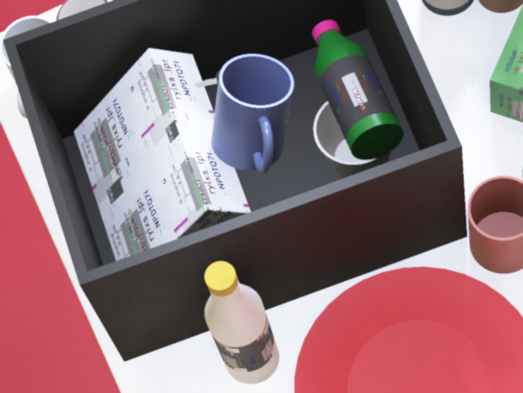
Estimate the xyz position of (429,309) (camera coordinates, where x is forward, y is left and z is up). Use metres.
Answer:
(1.892, -0.181, -0.121)

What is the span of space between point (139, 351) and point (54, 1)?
3.613ft

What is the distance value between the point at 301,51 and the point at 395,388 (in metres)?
0.428

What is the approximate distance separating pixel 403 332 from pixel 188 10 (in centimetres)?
41.6

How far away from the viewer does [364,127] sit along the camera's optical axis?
72.40 inches

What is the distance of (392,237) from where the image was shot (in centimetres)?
186.8

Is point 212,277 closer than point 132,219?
Yes

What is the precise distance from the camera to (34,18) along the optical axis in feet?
6.639

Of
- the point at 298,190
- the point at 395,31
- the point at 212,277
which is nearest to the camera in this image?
the point at 212,277

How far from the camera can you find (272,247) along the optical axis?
1792mm

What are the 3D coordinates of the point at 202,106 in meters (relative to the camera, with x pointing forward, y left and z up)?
(1.899, 0.064, 0.097)

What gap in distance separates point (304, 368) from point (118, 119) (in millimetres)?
340

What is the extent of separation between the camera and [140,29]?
1902 mm

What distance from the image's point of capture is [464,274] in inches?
74.48

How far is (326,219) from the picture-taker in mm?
1777

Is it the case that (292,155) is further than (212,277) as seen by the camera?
Yes

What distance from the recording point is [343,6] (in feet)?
6.550
